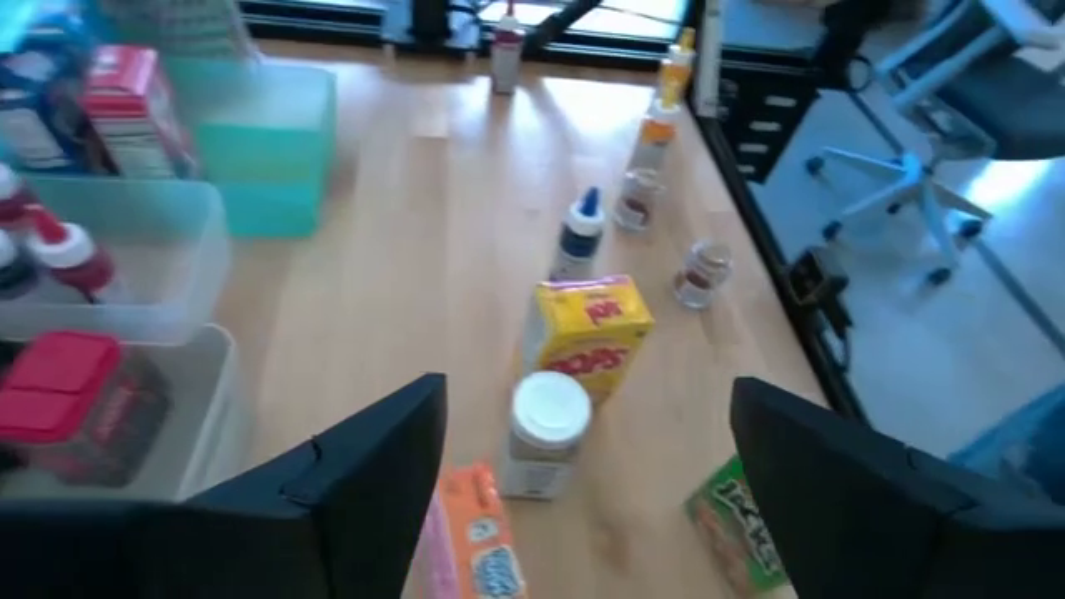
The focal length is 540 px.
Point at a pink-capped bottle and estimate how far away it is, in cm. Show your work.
Pixel: (60, 247)
Edge pixels: (54, 277), (92, 239)
Apparent span = sqrt((92 - 54)^2 + (277 - 239)^2) = 54 px
Physical span: about 3.3 cm
Distance from the camera = focal length * physical span / apparent span = 540 * 3.3 / 54 = 33.0 cm
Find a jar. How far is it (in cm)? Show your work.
Pixel: (553, 401)
Edge pixels: (511, 431), (579, 440)
Apparent span = sqrt((579 - 511)^2 + (440 - 431)^2) = 69 px
Physical span: about 3.8 cm
Distance from the camera = focal length * physical span / apparent span = 540 * 3.8 / 69 = 29.7 cm
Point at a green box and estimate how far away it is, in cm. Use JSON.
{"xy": [723, 509], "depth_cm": 34.7}
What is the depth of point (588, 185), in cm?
60.5
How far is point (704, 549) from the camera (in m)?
0.38
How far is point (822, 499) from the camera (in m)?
0.08
